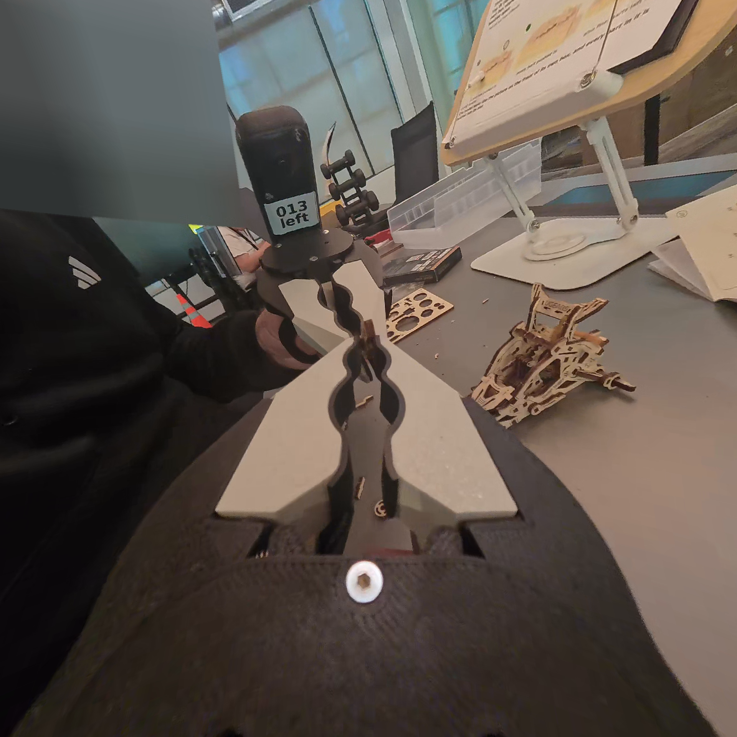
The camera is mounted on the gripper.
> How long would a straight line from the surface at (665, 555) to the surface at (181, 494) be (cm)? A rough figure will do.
20
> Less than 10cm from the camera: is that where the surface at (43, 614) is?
No
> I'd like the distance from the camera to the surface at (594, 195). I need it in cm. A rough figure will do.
54
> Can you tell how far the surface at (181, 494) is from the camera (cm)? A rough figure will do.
7
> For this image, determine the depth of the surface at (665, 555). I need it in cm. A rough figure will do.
14
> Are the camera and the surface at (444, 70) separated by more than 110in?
Yes
